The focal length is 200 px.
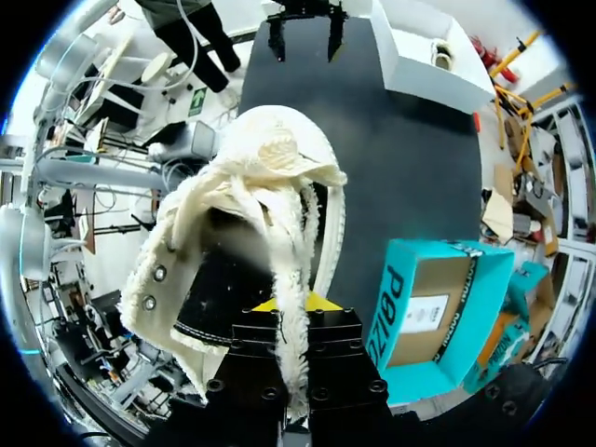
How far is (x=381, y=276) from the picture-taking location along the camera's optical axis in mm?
414

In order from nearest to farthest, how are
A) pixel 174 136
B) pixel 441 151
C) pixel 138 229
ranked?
pixel 441 151, pixel 174 136, pixel 138 229

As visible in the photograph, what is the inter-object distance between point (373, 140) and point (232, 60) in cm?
134.5

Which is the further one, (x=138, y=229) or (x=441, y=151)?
(x=138, y=229)

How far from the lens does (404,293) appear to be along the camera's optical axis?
0.900 feet

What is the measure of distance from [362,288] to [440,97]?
0.54 m

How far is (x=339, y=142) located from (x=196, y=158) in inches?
38.26

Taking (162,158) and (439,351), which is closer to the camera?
(439,351)

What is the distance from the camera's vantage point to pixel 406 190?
0.40 meters

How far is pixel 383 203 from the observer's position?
0.41 m

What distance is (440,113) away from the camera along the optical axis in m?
0.37

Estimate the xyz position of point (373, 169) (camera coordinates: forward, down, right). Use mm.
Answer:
(405, -113, 166)

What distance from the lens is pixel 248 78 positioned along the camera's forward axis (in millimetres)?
440

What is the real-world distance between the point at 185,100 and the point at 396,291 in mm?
1959

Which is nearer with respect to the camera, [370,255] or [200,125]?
[370,255]

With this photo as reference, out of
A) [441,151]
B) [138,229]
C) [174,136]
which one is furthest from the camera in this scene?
[138,229]

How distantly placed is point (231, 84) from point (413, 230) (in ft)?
5.21

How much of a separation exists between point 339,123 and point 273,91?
0.20m

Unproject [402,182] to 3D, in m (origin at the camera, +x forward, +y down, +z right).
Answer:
(0.397, -0.086, 0.235)

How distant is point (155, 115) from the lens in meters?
1.38

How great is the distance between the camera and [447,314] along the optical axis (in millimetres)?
386

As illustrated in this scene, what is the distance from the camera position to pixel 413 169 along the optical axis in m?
0.39

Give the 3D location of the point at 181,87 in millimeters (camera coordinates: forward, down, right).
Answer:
(1302, -1281, -1126)
